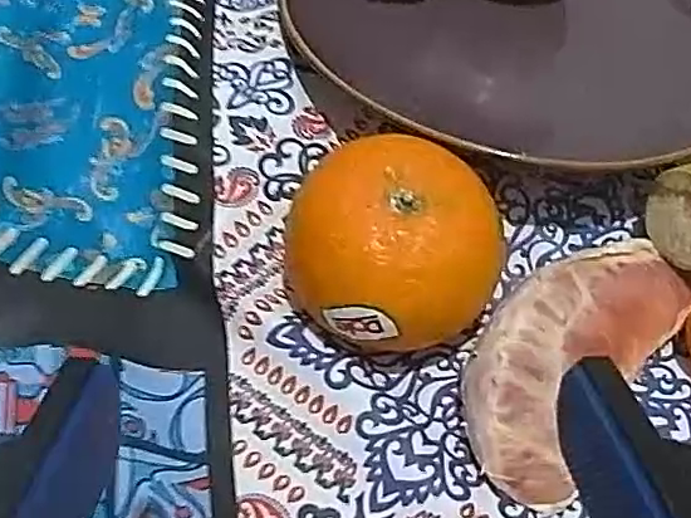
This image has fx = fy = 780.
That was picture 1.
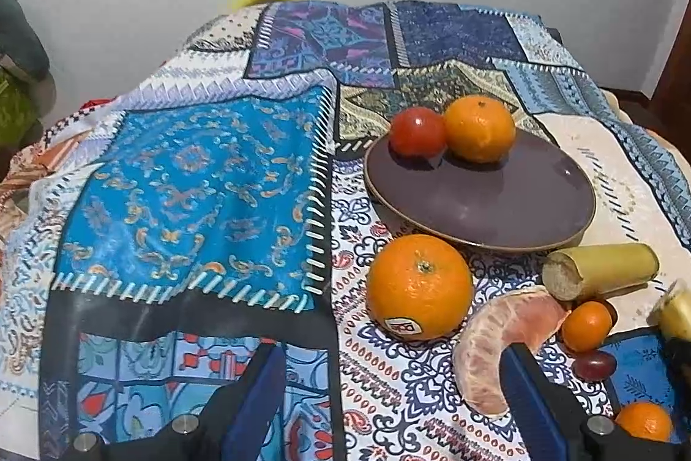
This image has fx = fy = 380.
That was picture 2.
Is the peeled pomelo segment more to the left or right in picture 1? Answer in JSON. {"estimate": "right"}
